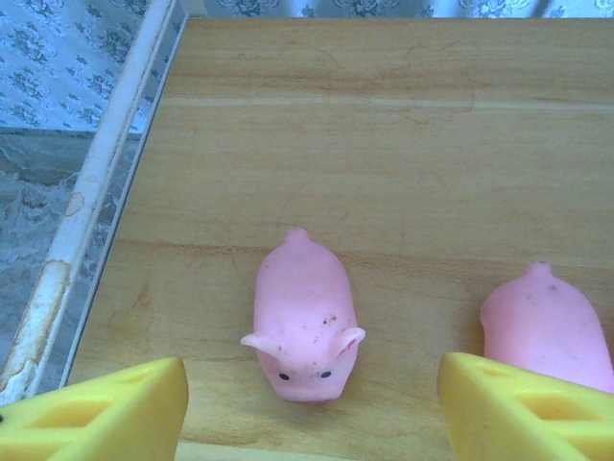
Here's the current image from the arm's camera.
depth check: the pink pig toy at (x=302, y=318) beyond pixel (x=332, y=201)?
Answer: No.
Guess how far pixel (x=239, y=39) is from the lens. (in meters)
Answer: 0.184 meters.
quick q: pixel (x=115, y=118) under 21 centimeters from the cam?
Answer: Yes.
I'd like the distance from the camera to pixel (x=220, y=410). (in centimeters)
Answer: 11.9 centimeters.
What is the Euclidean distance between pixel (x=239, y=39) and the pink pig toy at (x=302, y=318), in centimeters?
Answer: 14.7 centimeters.
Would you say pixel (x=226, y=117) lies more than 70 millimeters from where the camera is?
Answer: Yes.
